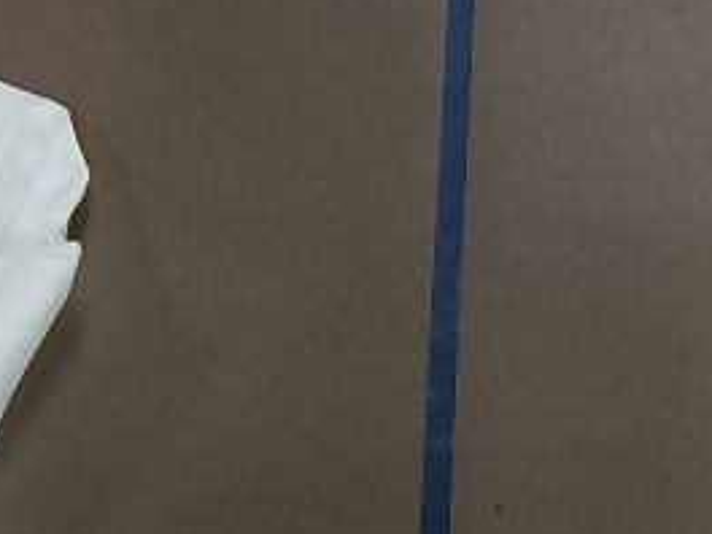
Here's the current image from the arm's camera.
Compute the depth of point (138, 476) in camera coordinates.
[1] 0.295 m
[2] 0.199 m
[3] 0.436 m
=> 3
Compute the depth of point (324, 279) in camera coordinates.
[1] 0.667 m
[2] 0.442 m
=> 2
Compute the depth of point (686, 465) in camera coordinates.
[1] 0.408 m
[2] 0.838 m
=> 1
